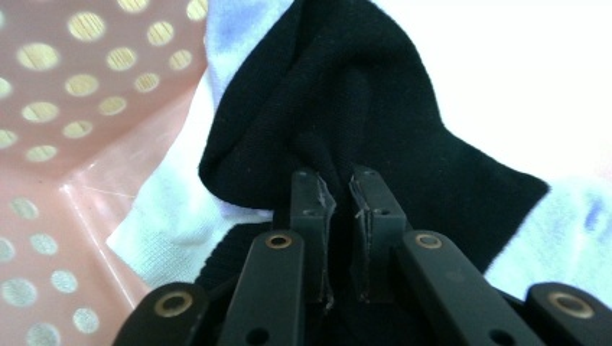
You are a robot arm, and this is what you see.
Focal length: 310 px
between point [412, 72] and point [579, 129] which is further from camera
point [579, 129]
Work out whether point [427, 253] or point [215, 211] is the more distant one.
point [215, 211]
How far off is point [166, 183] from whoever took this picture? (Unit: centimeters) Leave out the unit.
12.5
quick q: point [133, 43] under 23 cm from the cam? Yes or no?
Yes.
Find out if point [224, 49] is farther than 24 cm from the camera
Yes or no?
No.
